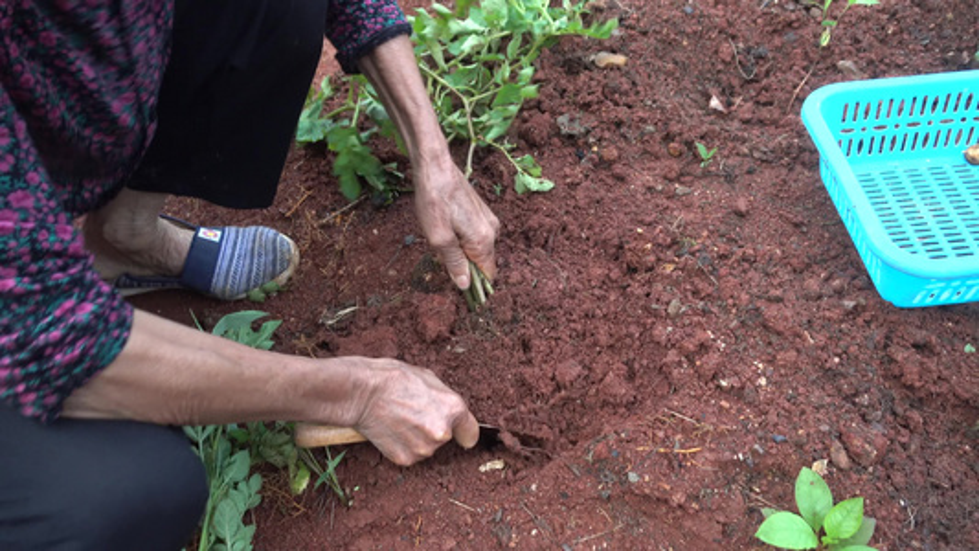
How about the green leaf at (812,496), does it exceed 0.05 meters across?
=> No.
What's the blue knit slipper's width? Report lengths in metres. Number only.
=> 0.09
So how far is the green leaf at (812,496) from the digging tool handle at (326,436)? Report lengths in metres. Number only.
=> 0.48
